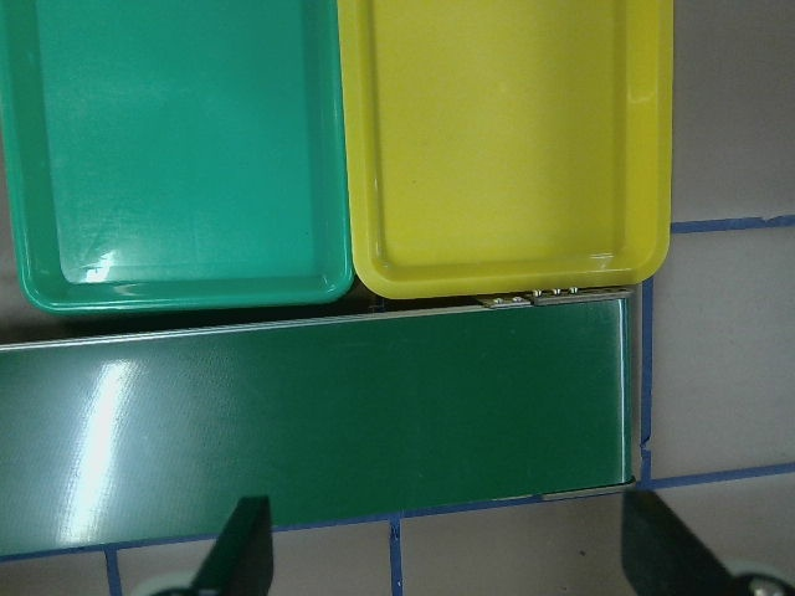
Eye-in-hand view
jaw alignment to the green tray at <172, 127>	Left: 7.5 inches, up: 6.2 inches.
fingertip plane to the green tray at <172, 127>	12.1 inches.
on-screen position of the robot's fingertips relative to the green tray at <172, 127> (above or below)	Below.
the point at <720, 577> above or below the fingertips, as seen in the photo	Below.
